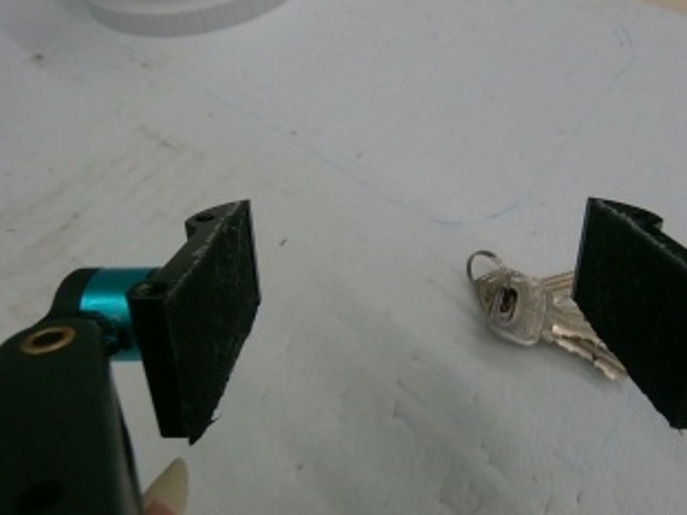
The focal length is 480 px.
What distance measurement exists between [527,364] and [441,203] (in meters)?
0.078

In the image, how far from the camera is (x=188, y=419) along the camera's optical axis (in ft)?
0.265

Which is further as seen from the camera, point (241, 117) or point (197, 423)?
point (241, 117)

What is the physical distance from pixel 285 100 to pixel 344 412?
16.9 centimetres

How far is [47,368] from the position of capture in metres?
0.067

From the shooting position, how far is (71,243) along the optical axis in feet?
0.733

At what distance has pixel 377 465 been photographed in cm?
15.4

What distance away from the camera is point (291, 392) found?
17.1 centimetres

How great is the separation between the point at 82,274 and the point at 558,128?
210 mm

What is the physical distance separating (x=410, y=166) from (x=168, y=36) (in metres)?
0.190

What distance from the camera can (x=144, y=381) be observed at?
7.15 inches

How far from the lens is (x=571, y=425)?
151 mm

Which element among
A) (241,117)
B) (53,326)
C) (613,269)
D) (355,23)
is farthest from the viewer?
(355,23)

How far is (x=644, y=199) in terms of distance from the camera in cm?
19.4

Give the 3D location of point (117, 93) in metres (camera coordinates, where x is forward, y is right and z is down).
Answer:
(0.281, -0.128, -0.093)

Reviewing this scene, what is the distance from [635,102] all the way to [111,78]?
0.289 meters

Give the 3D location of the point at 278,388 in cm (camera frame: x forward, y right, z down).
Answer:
(17.3, -2.3, 4.7)

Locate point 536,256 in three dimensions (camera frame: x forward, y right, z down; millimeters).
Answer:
(187, 77, 0)

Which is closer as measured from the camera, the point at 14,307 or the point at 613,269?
the point at 613,269

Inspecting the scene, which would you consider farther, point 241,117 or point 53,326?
point 241,117

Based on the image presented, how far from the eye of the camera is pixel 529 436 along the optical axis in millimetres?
151

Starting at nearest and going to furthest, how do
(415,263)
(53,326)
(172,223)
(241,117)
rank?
(53,326) → (415,263) → (172,223) → (241,117)
